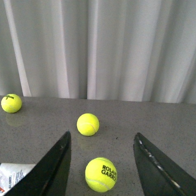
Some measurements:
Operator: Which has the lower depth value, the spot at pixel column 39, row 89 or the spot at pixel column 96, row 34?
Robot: I'd say the spot at pixel column 96, row 34.
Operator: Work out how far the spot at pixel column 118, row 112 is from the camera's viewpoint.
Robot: 61.8 centimeters or so.
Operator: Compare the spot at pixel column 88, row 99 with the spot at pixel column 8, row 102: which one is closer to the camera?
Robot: I'd say the spot at pixel column 8, row 102.
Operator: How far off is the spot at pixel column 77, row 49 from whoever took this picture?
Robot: It's about 59.8 centimeters away.
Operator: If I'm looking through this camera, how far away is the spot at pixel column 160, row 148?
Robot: Depth: 47.0 centimeters.
